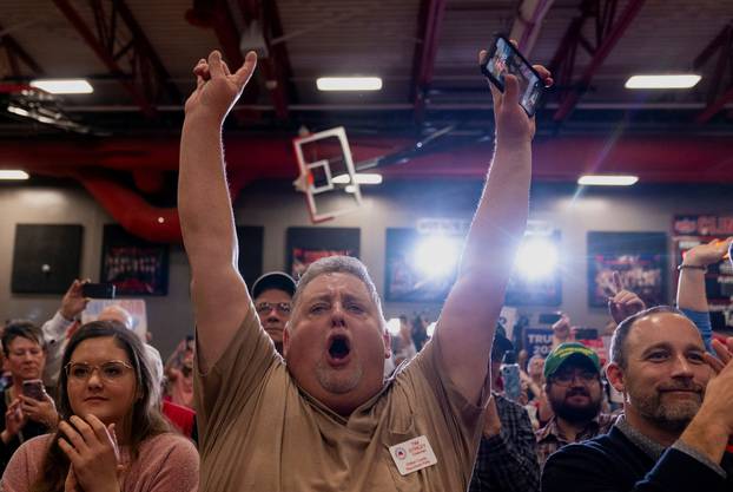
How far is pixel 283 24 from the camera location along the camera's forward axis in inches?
275

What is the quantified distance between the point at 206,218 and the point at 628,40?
688 centimetres

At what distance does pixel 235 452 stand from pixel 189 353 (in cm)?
510

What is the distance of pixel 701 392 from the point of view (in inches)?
70.0

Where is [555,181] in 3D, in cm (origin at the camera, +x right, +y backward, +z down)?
(245, -849, -84)

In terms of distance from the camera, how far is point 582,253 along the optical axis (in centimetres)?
877

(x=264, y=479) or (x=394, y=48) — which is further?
(x=394, y=48)

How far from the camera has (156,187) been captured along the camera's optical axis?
8.56 meters

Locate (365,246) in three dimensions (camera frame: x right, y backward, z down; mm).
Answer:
(-8, -8930, 0)

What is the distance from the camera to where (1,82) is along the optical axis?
7.59 meters

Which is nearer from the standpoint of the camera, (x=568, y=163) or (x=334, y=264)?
(x=334, y=264)

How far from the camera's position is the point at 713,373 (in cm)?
180

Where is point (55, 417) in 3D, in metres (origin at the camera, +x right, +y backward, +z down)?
(-1.13, -2.40, 0.62)

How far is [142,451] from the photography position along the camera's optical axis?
1.95 metres

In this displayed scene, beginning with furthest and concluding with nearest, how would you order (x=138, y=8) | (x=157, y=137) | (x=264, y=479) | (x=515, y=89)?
(x=157, y=137) → (x=138, y=8) → (x=515, y=89) → (x=264, y=479)

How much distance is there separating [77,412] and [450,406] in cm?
118

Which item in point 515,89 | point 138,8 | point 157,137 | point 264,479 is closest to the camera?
point 264,479

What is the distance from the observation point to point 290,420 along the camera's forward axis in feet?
4.66

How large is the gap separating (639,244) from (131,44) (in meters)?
6.77

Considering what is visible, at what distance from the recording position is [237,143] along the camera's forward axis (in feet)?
26.6

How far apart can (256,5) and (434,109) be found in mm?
2733

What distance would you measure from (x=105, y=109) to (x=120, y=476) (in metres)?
7.19

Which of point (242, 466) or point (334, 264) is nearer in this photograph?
point (242, 466)
